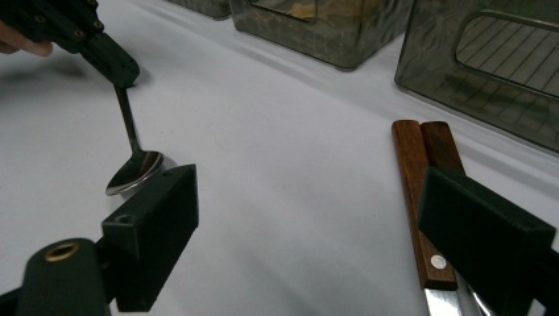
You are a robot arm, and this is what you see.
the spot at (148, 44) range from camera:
11.9 inches
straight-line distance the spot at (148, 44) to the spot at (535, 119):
13.0 inches
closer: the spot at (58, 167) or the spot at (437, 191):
the spot at (437, 191)
